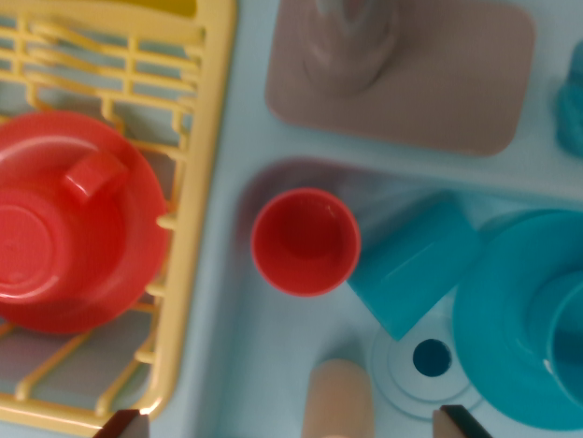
Work out how far the red plate @ (131, 267) is from the teal plate @ (504, 324).
Answer:
~17.0cm
Work out how far the pale blue sink basin @ (271, 351) is from pixel (323, 159).
Answer:
~10.9cm
Work out how far the upright red cup @ (305, 241) is from the drain @ (432, 357).
Answer:
~8.3cm
Work out how far the yellow dish rack @ (201, 154) is from the beige rounded cylinder @ (336, 406).
Answer:
~10.9cm
Work out how far the upturned red cup @ (32, 243) is from pixel (279, 353).
Answer:
~12.1cm
